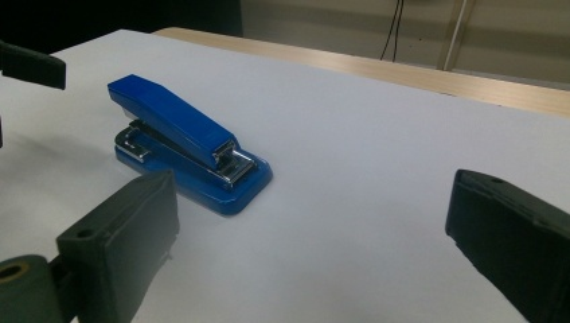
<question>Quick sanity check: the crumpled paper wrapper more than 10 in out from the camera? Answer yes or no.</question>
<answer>not in this picture</answer>
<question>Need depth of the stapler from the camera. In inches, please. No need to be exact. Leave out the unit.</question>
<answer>7</answer>
